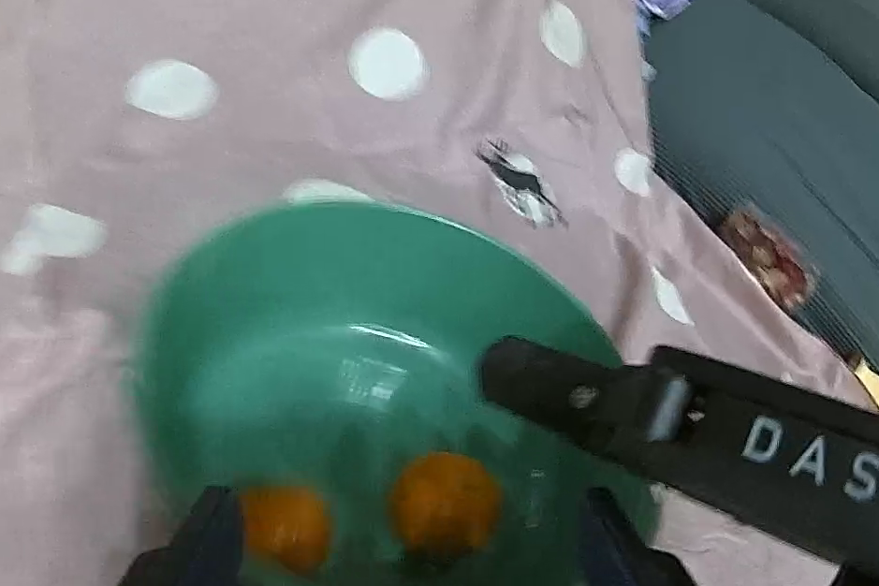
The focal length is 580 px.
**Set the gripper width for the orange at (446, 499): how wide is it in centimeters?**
4.6

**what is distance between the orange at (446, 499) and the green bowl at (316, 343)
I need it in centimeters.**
11.2

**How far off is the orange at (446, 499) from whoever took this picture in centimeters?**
22.3

